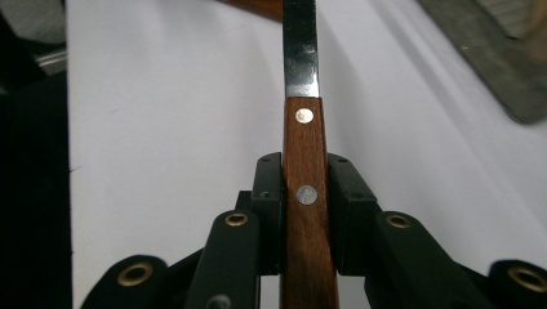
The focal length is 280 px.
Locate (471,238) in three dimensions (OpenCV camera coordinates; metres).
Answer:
(0.099, 0.041, 0.138)

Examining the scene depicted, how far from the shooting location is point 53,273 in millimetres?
216

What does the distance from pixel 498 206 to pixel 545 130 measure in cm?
5.8

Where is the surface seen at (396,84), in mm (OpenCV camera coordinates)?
(80, -46, 179)

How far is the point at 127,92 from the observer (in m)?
0.19

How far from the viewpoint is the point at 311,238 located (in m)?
0.07

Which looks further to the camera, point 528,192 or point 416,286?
point 528,192

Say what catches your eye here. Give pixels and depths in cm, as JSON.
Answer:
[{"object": "knife", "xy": [306, 187], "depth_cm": 7.7}]

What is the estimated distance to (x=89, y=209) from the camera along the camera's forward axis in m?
0.16

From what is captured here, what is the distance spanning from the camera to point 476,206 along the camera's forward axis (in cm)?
14.4

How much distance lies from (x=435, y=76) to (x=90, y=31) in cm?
25.9

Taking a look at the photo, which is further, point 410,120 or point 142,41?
point 142,41

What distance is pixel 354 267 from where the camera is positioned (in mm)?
72

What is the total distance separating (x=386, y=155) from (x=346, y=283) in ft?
0.24

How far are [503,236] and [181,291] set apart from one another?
15.5 cm

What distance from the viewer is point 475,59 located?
0.569ft

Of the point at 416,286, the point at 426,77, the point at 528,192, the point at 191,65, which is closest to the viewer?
the point at 416,286

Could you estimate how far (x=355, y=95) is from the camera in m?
0.18
